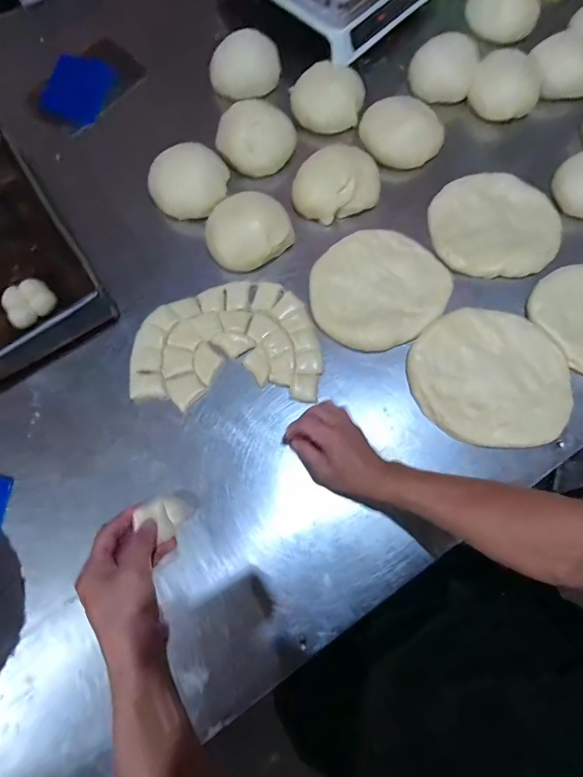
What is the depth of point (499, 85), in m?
0.683
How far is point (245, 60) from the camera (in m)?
0.682
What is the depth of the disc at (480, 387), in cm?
55.3
